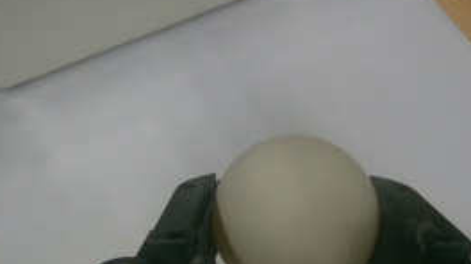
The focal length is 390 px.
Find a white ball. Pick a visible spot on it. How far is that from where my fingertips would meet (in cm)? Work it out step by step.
Where the fingertips would meet: pixel (283, 209), depth ≈ 11.2 cm
White ball: pixel (297, 209), depth ≈ 8.2 cm
Ahead = object depth - fingertip depth = 8.2 - 11.2 = -3.0 cm
Right of the fingertips ≈ 0.0 cm
Down from the fingertips ≈ -0.2 cm
Total distance = √(ahead² + right² + down²) = √((-3.0)² + 0.0² + (-0.2)²) = 3.0 cm
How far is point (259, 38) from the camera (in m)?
0.313
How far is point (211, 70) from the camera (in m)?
0.298
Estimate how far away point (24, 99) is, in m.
0.271
